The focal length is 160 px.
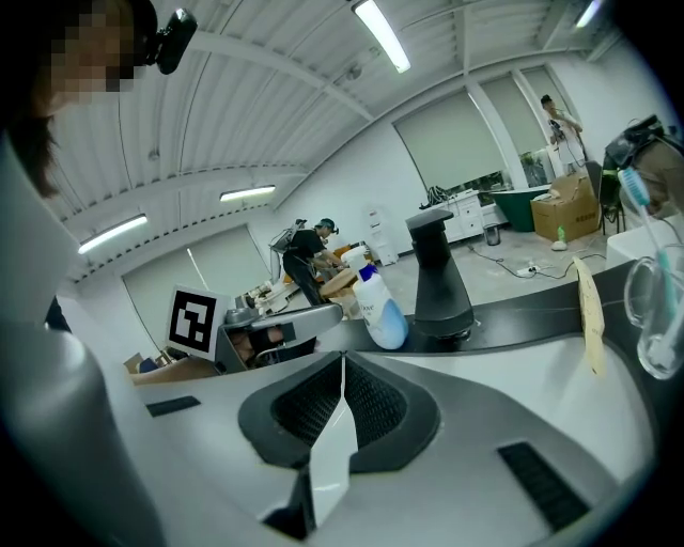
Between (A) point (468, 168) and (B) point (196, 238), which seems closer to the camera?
(A) point (468, 168)

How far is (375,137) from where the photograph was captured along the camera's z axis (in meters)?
2.60

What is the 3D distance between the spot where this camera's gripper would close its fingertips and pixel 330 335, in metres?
0.30

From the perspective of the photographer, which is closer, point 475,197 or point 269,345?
point 269,345

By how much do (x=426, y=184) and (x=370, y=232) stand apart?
1.51 m

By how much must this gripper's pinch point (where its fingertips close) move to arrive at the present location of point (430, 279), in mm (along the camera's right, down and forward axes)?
(100, -46, 54)

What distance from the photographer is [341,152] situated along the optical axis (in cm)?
300.3

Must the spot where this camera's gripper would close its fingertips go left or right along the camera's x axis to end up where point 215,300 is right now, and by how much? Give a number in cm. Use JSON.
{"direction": "left", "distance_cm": 11.4}

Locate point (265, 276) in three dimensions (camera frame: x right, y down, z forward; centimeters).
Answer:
(-224.3, 9.4, 438.2)

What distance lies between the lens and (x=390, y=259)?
3208 mm

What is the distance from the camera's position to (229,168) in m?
2.08

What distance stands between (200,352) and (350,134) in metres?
3.75

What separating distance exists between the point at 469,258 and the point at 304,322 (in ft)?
8.04

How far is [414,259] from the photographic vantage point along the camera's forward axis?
290.6 centimetres

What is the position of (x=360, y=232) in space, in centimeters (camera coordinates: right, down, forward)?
(38.8, -92.3, 359.7)

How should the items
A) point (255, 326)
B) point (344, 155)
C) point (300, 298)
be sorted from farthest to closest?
point (300, 298) > point (344, 155) > point (255, 326)

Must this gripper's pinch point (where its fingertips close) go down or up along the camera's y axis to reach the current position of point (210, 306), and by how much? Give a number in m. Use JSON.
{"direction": "up", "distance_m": 0.022}

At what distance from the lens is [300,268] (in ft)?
6.28

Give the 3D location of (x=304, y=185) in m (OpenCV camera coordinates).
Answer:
(-1.001, -2.220, 3.742)

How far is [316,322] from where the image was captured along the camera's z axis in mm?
161

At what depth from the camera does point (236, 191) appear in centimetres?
235.0

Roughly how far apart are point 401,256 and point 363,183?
5.777 feet

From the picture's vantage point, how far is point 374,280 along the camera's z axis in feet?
0.74

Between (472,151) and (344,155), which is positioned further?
(344,155)

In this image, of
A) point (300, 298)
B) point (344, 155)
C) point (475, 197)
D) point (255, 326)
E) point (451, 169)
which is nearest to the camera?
point (255, 326)

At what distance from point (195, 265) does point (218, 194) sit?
1.74 meters

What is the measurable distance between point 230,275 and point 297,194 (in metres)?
2.73
